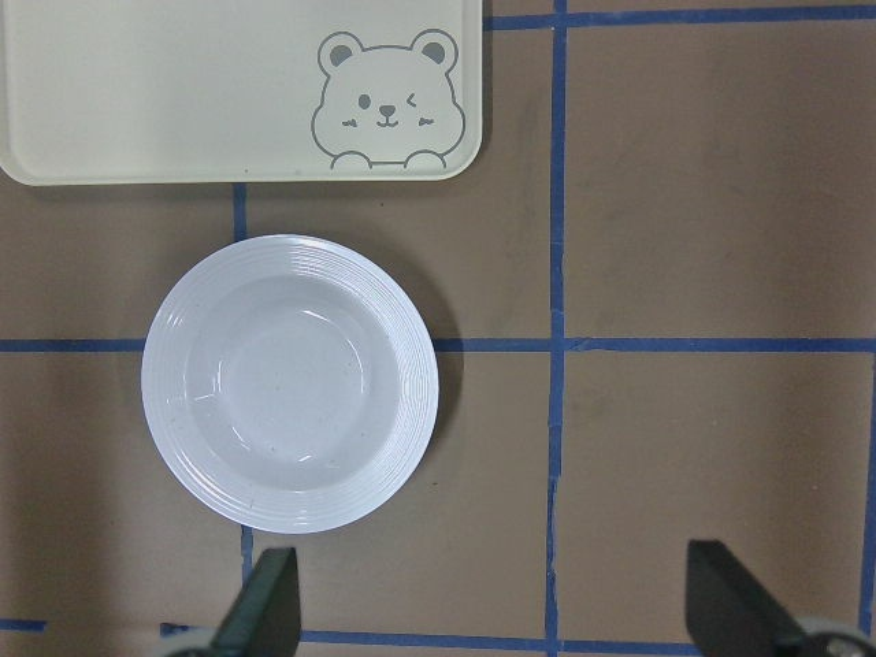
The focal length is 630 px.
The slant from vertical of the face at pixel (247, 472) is 59 degrees.
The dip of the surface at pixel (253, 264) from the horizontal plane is 15 degrees.
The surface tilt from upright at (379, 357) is 55 degrees.
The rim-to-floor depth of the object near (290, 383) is 28 mm.
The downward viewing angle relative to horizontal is 83 degrees.
